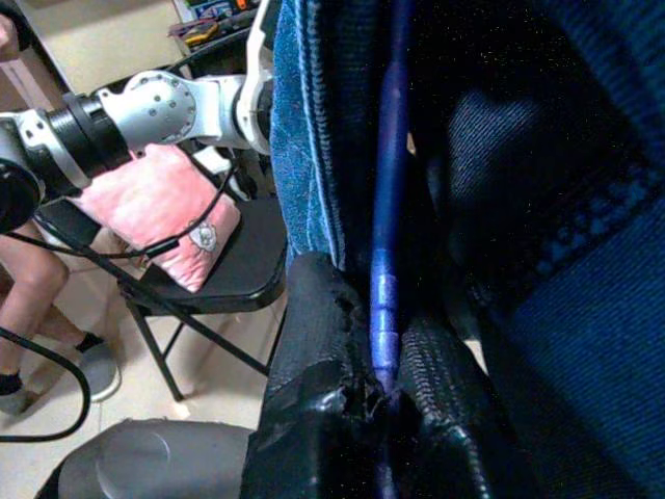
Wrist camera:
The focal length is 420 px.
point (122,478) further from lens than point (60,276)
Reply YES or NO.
NO.
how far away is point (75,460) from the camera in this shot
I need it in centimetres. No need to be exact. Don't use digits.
Thirty-three centimetres.
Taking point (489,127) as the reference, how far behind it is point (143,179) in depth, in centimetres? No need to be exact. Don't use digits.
Seventy-five centimetres.
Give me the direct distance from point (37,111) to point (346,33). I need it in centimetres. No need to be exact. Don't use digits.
Thirty-four centimetres.
